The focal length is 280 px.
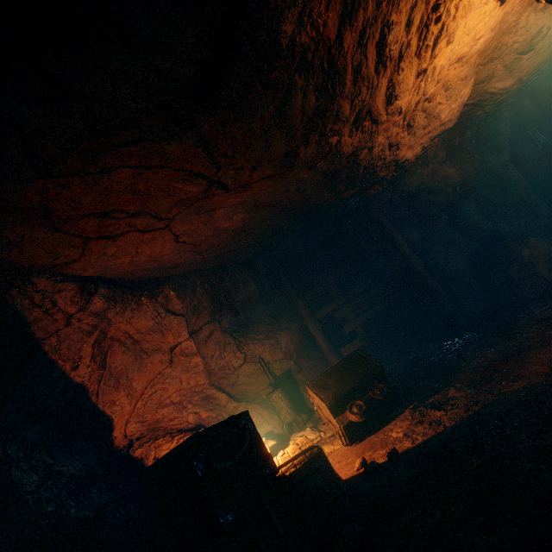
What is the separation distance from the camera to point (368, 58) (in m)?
3.44

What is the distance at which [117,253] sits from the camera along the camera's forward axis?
4812 millimetres

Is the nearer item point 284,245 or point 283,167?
point 283,167

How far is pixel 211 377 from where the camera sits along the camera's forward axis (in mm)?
8414

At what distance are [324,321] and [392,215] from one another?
4389 mm

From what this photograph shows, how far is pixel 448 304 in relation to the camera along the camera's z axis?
746 cm

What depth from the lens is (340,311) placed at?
28.3 ft

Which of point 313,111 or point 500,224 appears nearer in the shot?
point 313,111

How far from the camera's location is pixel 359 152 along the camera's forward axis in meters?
4.93

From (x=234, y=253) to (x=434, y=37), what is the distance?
5.99m

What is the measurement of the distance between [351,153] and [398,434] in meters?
4.84

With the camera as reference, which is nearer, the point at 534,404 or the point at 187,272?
the point at 534,404

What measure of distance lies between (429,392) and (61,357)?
6.82 meters

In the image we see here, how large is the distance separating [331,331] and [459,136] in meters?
7.29

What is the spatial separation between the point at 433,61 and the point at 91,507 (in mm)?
8895

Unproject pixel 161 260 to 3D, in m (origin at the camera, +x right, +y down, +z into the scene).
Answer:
(-2.51, -0.35, 6.07)

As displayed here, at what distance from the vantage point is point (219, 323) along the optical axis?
873 cm

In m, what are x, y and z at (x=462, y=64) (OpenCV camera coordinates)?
(3.63, -4.11, 5.36)

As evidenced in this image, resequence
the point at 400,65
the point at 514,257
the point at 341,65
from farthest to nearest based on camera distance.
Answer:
1. the point at 514,257
2. the point at 400,65
3. the point at 341,65

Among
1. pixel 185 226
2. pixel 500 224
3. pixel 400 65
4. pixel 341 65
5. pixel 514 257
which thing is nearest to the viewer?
pixel 341 65

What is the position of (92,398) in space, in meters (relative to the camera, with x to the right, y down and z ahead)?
(-3.72, 2.48, 5.60)

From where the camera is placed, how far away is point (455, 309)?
744 centimetres

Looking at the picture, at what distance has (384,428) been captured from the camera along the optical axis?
16.7 feet
